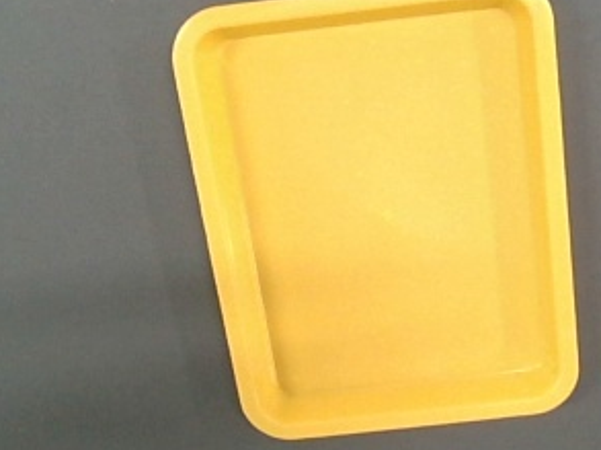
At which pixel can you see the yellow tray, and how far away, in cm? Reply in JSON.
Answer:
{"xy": [220, 40], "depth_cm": 58.0}

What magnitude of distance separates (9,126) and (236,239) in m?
0.19

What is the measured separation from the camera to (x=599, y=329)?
604 millimetres

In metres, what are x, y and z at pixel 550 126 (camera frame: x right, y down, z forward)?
(0.176, -0.070, 0.542)

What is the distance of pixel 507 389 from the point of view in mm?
617

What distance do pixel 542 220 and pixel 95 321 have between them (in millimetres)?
364

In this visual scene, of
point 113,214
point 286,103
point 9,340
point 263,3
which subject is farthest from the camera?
point 9,340

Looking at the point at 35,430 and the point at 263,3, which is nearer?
the point at 263,3

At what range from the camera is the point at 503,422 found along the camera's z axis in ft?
2.09

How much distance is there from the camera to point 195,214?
2.069ft

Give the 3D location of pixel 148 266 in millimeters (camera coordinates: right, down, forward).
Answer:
(-117, 32, 649)

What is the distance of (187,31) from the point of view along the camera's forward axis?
1.844ft

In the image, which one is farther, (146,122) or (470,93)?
(146,122)

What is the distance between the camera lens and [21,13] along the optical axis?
611 mm

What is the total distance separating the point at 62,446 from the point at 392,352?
29.4 cm

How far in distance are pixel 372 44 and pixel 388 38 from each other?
13 millimetres

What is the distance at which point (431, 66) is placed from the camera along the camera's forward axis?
1.869 ft

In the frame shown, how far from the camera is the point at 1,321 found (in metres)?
0.68
